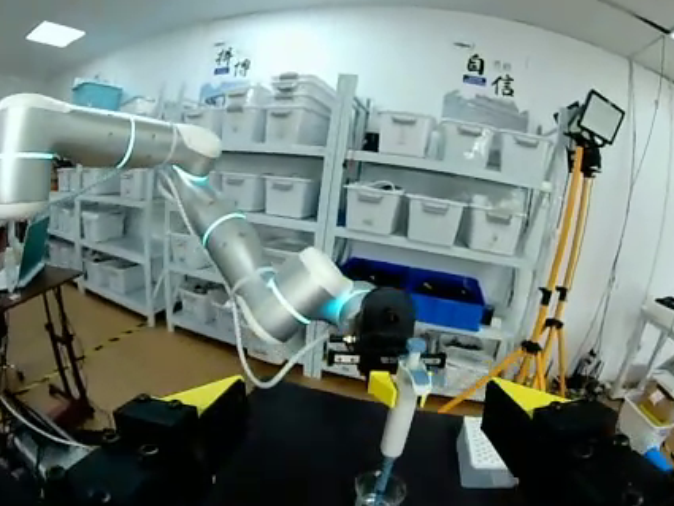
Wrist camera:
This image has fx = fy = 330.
- Given 4 metres, is the spot at (506,86) nearer the camera than that? Reply YES or NO.
- YES
- nearer the camera? the spot at (114,316) or the spot at (252,213)
- That would be the spot at (252,213).
- From the camera, how far is the spot at (338,176) in m?
- Depth: 1.75 metres.
- What's the depth to the spot at (330,32) in m?
- 2.13 metres from the camera.
